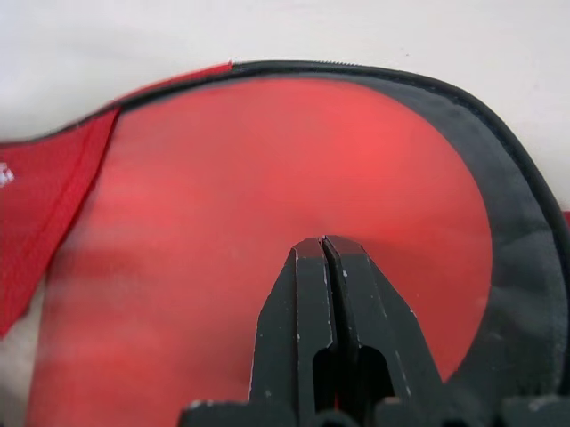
From this vantage point, how far off is the point at [213, 229], in centimetres? Just the number. 11.9
Estimate depth: the point at [458, 222]. Give it in centimetres. Just the number. 10.9
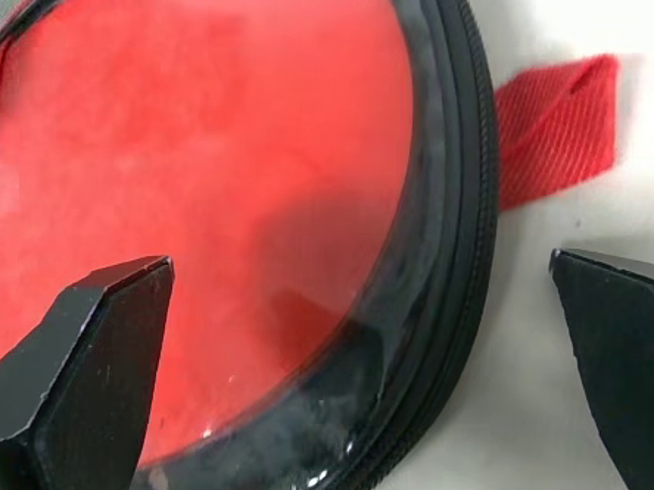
From this vantage point, how far off is the point at [47, 50], in centimetres? Just the number. 16.8
Estimate depth: the point at [270, 272]. Give it in centimetres. Just the number. 12.1
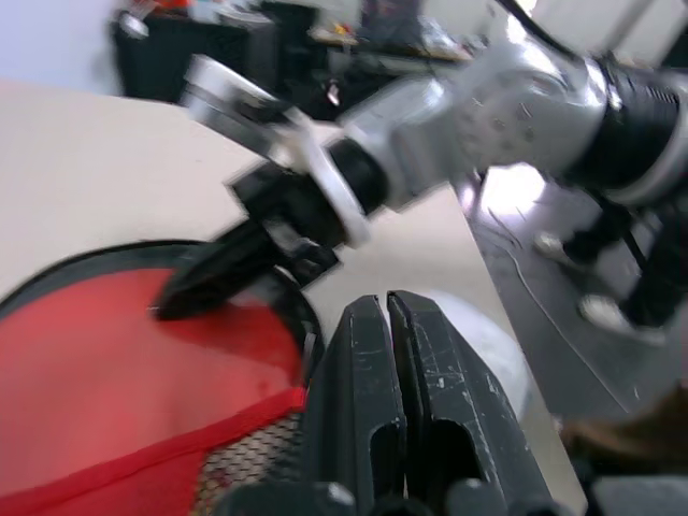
From this vantage point, how far off is the point at [42, 288], in centimetres? Just the number. 23.4
Estimate depth: the point at [420, 362]. Give it in centimetres. Just the number. 6.9
